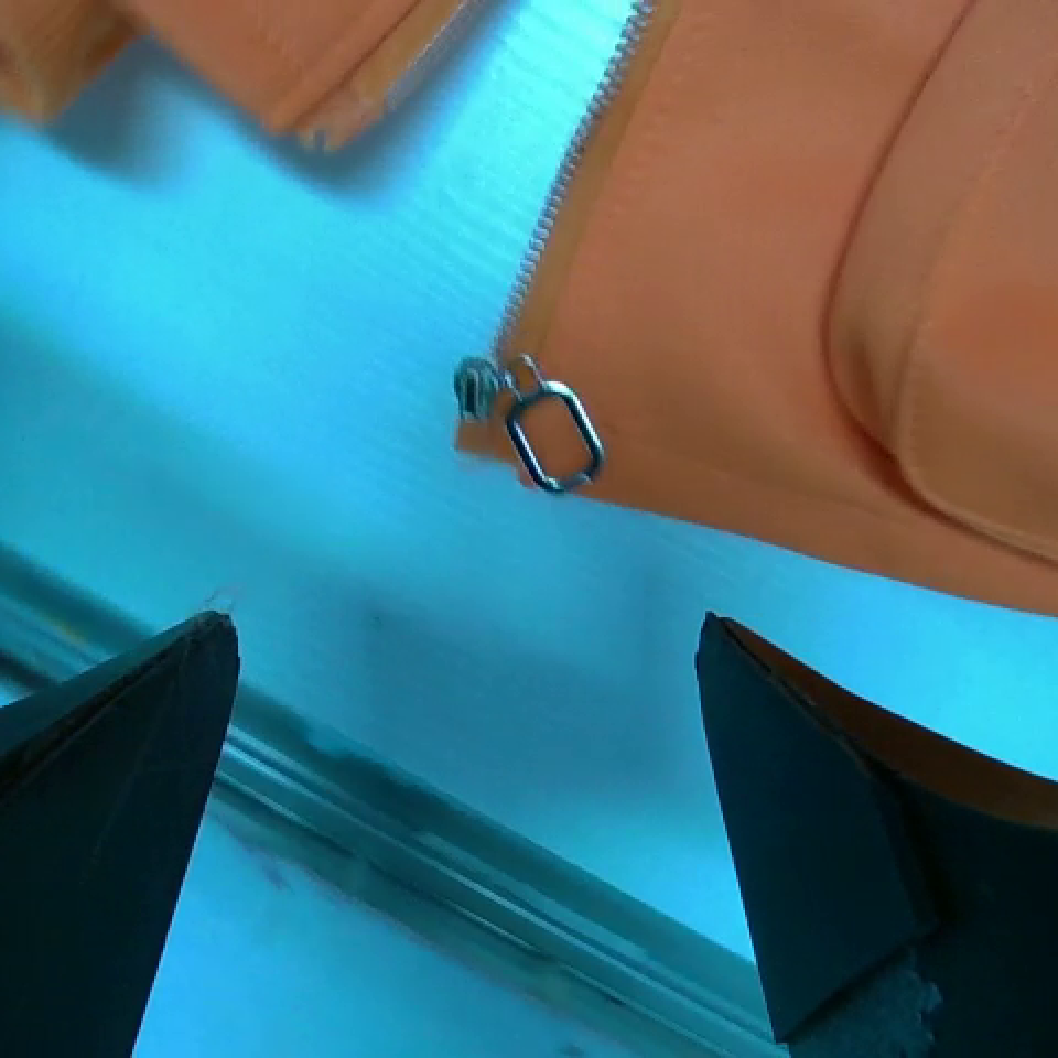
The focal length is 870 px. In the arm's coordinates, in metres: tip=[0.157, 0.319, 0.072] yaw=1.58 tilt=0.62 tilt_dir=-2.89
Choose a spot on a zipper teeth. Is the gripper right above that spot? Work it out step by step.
Zipper teeth: at (607, 98)
Where the gripper would land: (518, 544)
Error right in the picture ≈ 0.018 m
Error up in the picture ≈ 0.094 m
Picture right, in the arm's axes = (cos(yaw), sin(yaw)) = (cos(1.58), sin(1.58)) = (-0.009, 1.000)
Picture up, in the arm's axes = (-sin(yaw), cos(yaw)) = (-1.000, -0.009)
Move = error right × picture right + error up × picture up = 0.018 × (-0.009, 1.000) + 0.094 × (-1.000, -0.009) = (-0.094, 0.017) m
Goal = tip + move = (0.157, 0.319) + (-0.094, 0.017) = (0.063, 0.336) m
Distance to move = √((-0.094)² + 0.017²) = 0.096 m
Lined up (within 0.02 m)? 0.096 ≥ 0.02, so no
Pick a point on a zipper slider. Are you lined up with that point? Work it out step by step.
Zipper slider: at (481, 384)
Where the gripper would land: (518, 544)
Error right in the picture ≈ -0.008 m
Error up in the picture ≈ 0.037 m
Picture right, in the arm's axes = (cos(yaw), sin(yaw)) = (cos(1.58), sin(1.58)) = (-0.009, 1.000)
Picture up, in the arm's axes = (-sin(yaw), cos(yaw)) = (-1.000, -0.009)
Move = error right × picture right + error up × picture up = -0.008 × (-0.009, 1.000) + 0.037 × (-1.000, -0.009) = (-0.037, -0.008) m
Goal = tip + move = (0.157, 0.319) + (-0.037, -0.008) = (0.120, 0.311) m
Distance to move = √((-0.037)² + (-0.008)²) = 0.038 m
Lined up (within 0.02 m)? 0.038 ≥ 0.02, so no
